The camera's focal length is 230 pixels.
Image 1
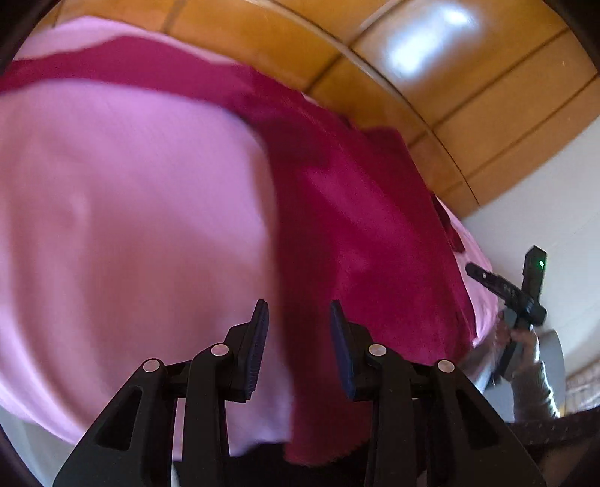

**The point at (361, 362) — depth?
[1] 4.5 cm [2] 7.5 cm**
2

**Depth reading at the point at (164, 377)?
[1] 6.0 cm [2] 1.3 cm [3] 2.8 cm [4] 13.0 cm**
1

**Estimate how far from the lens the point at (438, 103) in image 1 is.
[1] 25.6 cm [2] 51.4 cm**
2

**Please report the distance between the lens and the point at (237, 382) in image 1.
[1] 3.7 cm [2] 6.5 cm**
2

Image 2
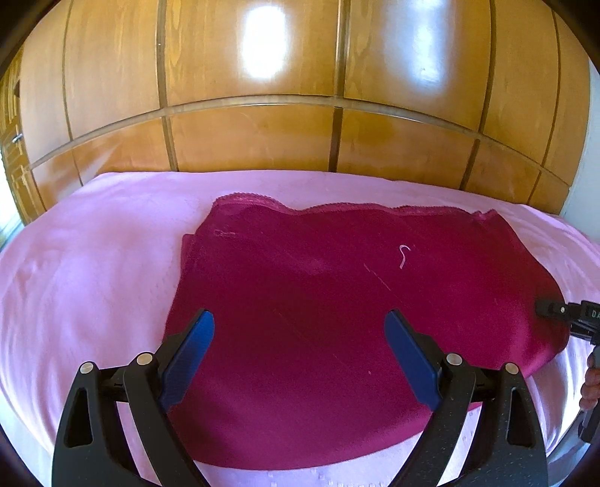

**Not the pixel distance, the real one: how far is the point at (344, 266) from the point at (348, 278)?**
1.2 cm

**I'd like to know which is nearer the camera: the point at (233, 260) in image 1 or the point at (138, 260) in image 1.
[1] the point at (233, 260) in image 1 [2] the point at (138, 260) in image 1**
2

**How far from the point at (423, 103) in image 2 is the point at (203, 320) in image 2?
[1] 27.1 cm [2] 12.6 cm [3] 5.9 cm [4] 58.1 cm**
4

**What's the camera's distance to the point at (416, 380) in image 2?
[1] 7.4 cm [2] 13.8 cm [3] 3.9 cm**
1

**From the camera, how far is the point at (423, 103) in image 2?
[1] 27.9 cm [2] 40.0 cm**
2

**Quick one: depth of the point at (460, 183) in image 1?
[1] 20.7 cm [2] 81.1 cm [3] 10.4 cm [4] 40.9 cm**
2

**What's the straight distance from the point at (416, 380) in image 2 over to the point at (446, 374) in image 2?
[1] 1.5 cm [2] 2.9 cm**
1

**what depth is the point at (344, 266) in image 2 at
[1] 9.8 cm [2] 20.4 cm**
2

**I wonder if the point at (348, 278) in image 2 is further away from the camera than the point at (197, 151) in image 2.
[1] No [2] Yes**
1

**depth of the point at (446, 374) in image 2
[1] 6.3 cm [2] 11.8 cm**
1

